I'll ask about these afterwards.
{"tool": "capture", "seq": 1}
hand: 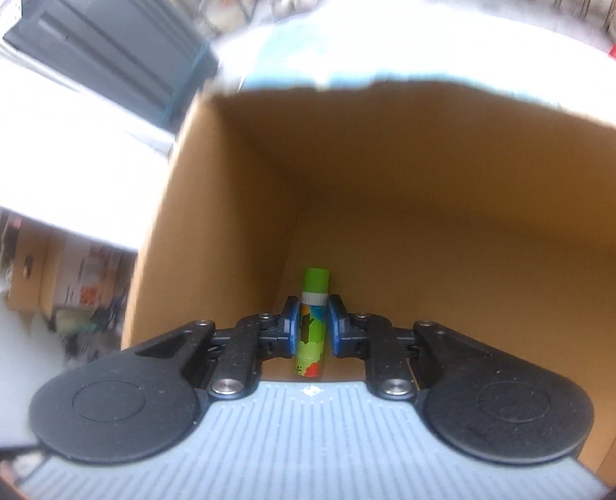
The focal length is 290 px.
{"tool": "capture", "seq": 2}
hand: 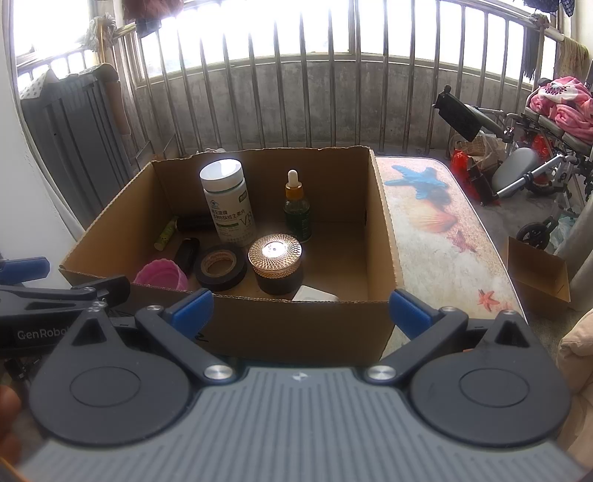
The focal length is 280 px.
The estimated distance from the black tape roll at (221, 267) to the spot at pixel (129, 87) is 197 centimeters.
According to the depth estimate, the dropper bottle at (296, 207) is 34 centimeters from the camera.
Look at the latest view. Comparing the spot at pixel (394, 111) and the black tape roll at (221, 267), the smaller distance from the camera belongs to the black tape roll at (221, 267).
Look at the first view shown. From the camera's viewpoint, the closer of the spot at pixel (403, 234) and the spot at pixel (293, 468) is the spot at pixel (293, 468).
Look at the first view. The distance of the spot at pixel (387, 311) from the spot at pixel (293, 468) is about 15 centimeters.
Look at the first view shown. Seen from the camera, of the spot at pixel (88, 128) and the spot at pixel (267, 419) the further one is the spot at pixel (88, 128).
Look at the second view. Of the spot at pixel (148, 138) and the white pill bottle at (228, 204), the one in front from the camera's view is the white pill bottle at (228, 204).
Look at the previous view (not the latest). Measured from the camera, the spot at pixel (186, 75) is 83 centimeters away.
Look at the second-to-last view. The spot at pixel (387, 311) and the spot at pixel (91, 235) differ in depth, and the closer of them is the spot at pixel (387, 311).
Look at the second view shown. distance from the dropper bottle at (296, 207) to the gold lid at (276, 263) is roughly 8 centimeters
